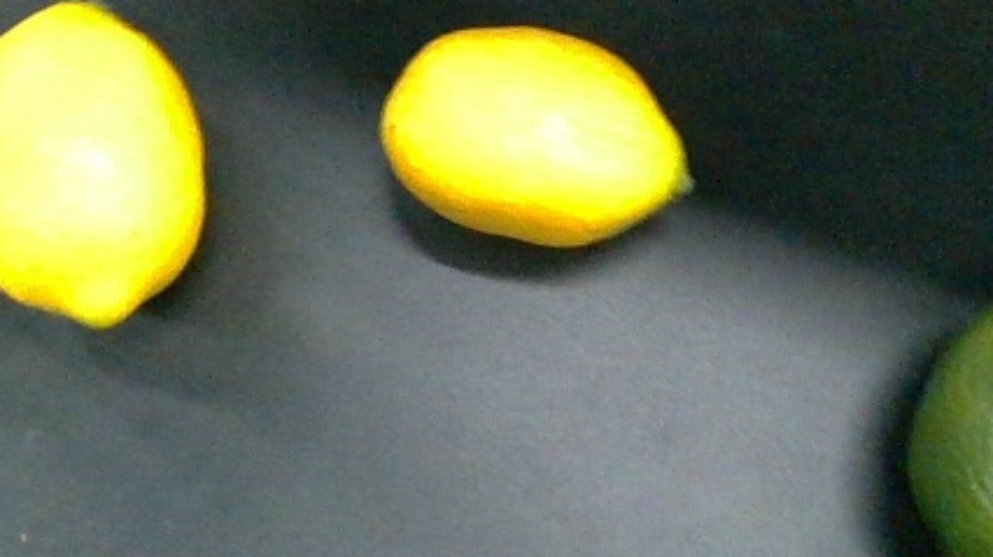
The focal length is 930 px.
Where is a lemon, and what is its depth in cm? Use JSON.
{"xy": [73, 143], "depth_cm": 24.0}
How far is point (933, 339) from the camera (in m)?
0.27
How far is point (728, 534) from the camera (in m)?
0.27
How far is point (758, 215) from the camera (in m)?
0.28
